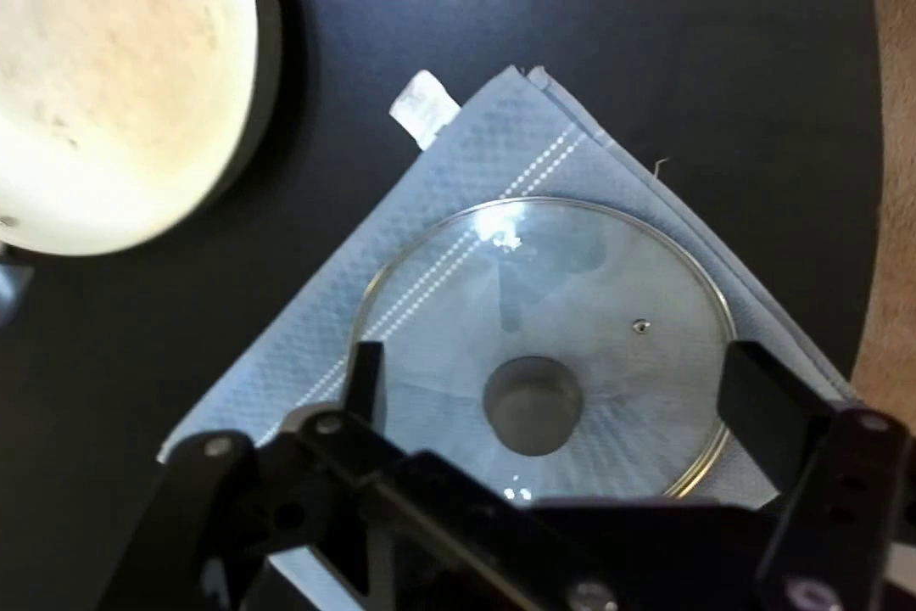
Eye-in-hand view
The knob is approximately 0.068 m in width.
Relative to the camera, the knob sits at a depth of 0.404 m.
